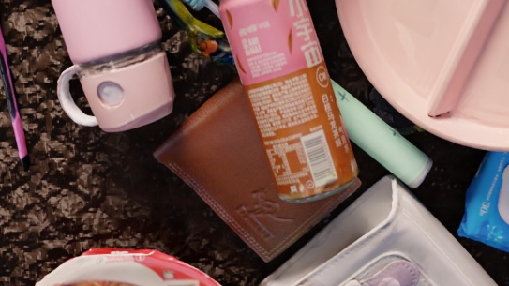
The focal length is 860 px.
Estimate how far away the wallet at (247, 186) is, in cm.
63.4
